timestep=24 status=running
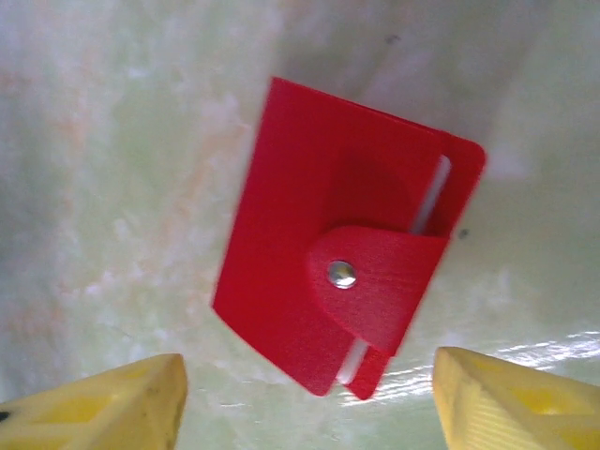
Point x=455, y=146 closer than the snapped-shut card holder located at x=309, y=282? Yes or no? Yes
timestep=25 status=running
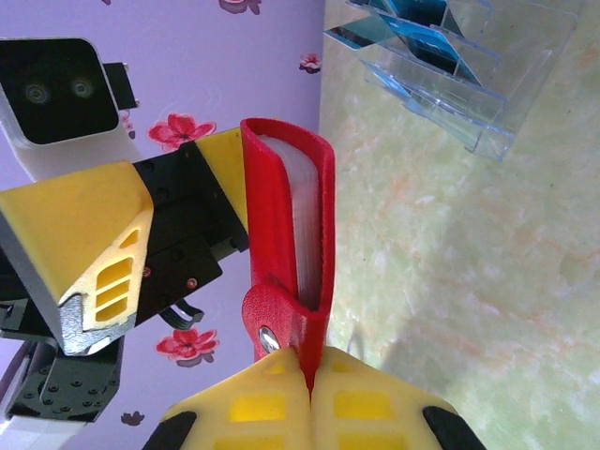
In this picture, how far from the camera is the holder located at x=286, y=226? Approx. 8.0 cm
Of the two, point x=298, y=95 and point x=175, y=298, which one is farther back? Point x=298, y=95
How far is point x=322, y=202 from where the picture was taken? Approx. 8.2 cm
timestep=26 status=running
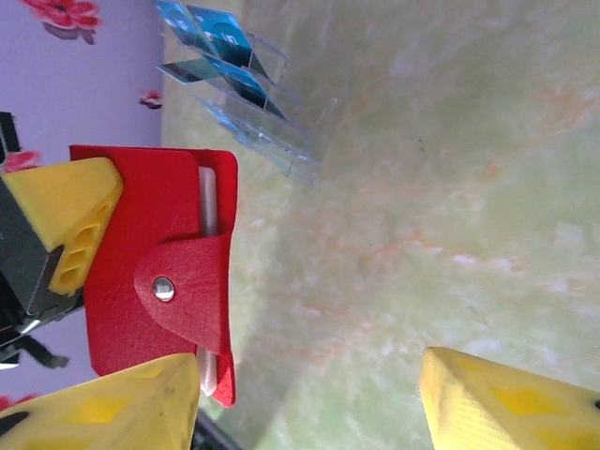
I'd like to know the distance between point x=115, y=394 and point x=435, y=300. Approx. 22.1 cm
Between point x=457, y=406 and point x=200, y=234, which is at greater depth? Point x=200, y=234
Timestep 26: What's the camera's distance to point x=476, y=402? Approx. 6.5 cm
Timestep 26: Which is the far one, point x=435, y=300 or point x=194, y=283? Point x=435, y=300
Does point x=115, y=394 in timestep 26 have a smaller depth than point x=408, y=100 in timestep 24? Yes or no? Yes
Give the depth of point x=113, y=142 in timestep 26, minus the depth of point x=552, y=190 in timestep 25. 41.5 cm
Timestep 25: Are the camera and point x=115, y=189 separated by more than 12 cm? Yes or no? No
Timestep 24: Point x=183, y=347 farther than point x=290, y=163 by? Approx. 7.2 cm
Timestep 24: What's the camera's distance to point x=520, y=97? Approx. 11.1 cm
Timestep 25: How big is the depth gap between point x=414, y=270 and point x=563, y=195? Approx. 15.1 cm
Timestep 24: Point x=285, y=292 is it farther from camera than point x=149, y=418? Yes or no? Yes
